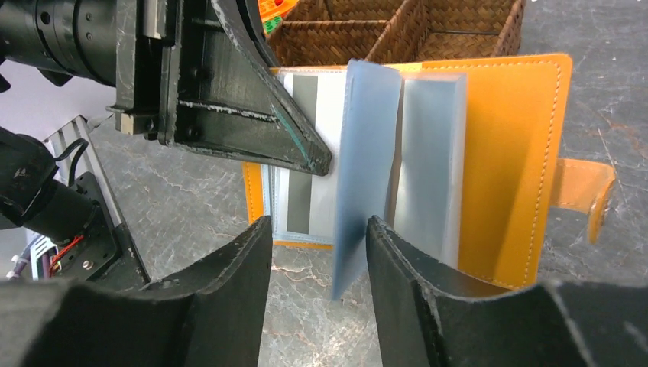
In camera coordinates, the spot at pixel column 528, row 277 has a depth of 6 in.
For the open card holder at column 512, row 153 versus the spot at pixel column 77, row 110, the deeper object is the spot at pixel column 77, row 110.
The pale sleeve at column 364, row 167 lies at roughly 5 in from the camera.
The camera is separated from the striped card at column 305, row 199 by 7 in.
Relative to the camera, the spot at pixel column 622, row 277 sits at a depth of 9 in.
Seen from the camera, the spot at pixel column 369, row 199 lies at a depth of 6 in.
